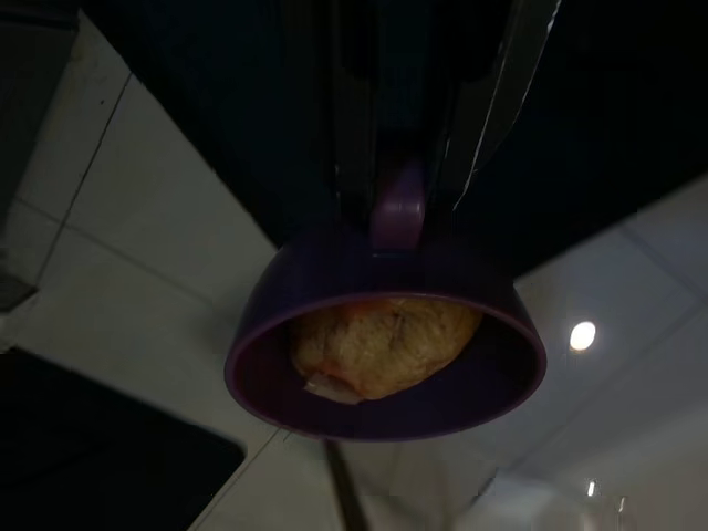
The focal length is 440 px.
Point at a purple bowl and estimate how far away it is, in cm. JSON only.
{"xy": [259, 386], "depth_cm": 15.5}
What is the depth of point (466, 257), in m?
0.113
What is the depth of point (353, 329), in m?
0.132
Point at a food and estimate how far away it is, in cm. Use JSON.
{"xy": [360, 351], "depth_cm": 13.5}
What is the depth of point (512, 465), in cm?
113.1
